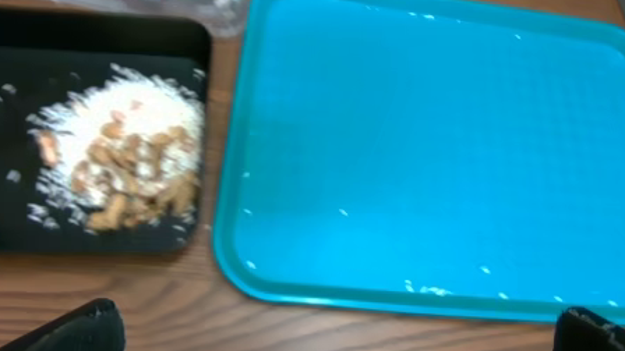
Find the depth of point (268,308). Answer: 32.8 cm
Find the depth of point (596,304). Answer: 35.3 cm
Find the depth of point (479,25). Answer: 44.5 cm
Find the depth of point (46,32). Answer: 36.5 cm
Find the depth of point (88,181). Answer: 33.5 cm
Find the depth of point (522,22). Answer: 44.5 cm
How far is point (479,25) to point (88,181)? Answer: 38.1 cm
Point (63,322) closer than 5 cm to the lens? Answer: no
